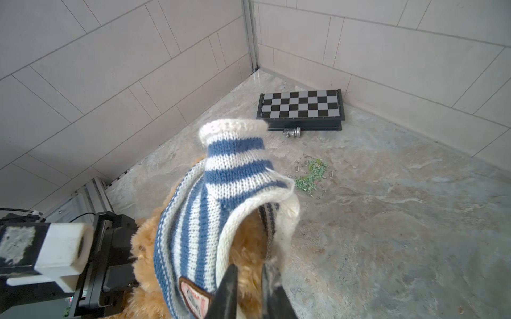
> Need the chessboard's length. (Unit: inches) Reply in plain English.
About 9.8 in.
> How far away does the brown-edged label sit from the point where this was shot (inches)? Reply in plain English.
Close to 4.2 in.
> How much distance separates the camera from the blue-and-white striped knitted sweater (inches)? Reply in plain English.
Somewhere near 4.1 in.
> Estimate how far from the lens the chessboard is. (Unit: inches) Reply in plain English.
It's 20.7 in away.
